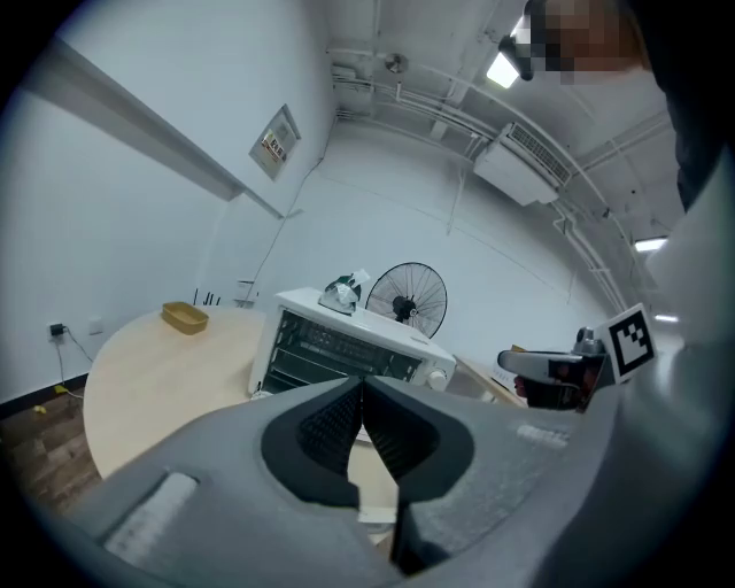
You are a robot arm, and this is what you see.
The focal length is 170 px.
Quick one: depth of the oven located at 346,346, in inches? 23.2 inches
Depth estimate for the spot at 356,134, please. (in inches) 69.8 inches
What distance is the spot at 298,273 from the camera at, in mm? 1806 millimeters
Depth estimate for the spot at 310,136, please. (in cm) 144.2 centimeters
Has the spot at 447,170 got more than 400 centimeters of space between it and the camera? no
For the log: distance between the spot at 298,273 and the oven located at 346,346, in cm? 143.0 centimeters
